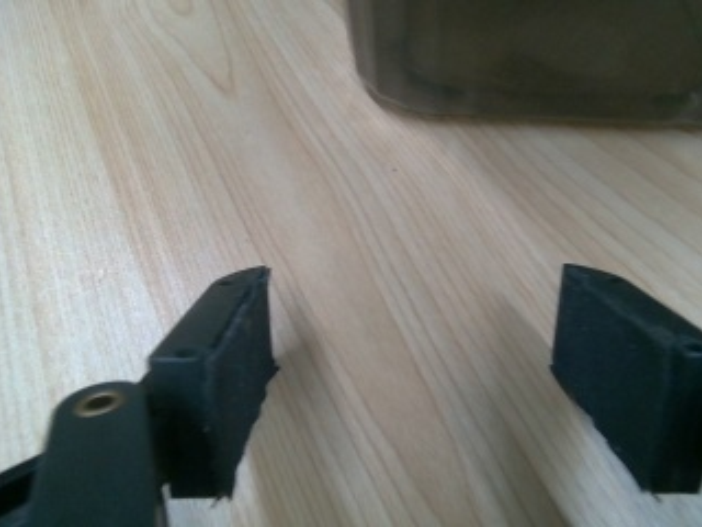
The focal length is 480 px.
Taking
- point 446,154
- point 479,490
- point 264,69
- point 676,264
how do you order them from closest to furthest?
point 479,490, point 676,264, point 446,154, point 264,69

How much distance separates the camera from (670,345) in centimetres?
6.1

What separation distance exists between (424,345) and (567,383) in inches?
1.18

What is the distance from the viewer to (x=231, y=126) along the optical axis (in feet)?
0.47

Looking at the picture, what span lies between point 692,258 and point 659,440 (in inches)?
2.74

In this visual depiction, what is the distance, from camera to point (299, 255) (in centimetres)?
11.8

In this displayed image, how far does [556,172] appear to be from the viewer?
12.9 centimetres

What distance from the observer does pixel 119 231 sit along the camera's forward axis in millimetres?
125

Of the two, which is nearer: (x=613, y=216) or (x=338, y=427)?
(x=338, y=427)

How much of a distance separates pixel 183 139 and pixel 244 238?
1.66 inches

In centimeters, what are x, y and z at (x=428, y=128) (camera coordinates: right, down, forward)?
(2.3, -4.0, 13.9)

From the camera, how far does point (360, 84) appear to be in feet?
0.49

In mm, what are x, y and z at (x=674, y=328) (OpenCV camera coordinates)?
(45, 9, 64)

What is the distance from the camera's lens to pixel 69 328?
0.365 ft

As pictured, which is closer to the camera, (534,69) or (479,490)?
(479,490)

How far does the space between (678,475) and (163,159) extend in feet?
0.45

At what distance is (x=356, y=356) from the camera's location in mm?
105
